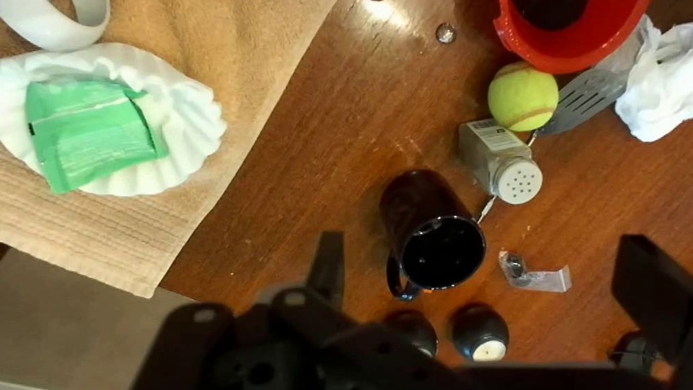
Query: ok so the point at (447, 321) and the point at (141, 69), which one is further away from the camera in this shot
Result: the point at (447, 321)
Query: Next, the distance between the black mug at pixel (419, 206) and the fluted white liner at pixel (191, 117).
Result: 21.2 cm
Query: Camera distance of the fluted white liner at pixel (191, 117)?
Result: 43.4 cm
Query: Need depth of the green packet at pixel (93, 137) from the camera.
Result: 41.6 cm
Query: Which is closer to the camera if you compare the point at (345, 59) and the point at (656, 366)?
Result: the point at (345, 59)
